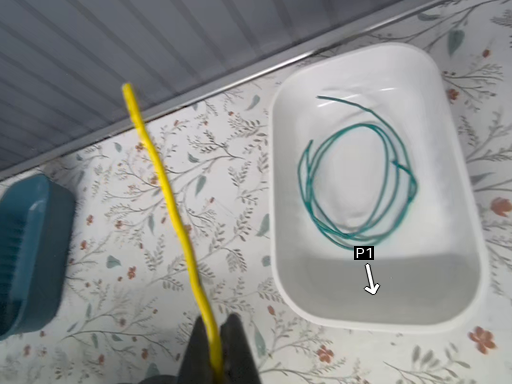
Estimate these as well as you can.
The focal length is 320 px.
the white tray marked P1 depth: 299 millimeters
